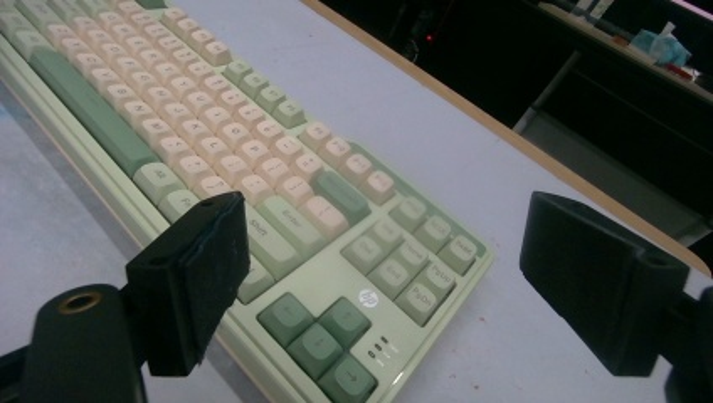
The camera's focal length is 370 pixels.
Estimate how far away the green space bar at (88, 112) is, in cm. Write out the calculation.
Real span ≈ 1.8 cm
Opposite edges: (79, 121), (103, 100)
Apparent span = √((103 - 79)² + (121 - 100)²) = 32 px
Depth = focal length · real span / apparent span = 370 · 1.8 / 32 = 20.8 cm
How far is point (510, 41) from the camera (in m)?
1.585
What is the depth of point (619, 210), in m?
0.444
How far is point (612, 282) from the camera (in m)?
0.071
